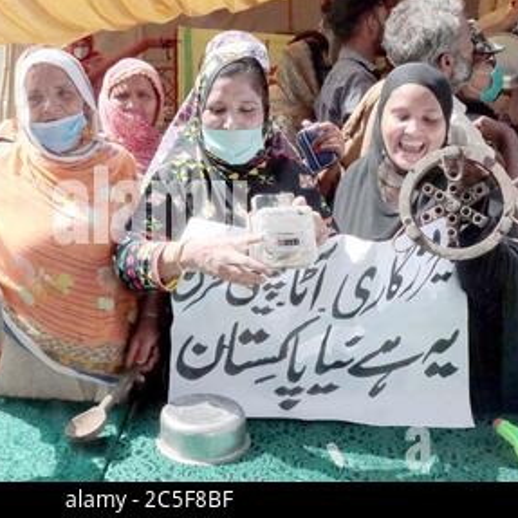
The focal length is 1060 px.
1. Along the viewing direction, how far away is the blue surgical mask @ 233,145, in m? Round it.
about 2.78 m
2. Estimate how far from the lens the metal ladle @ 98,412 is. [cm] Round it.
about 273 cm
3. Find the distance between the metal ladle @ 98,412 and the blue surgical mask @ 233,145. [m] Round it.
about 0.78 m
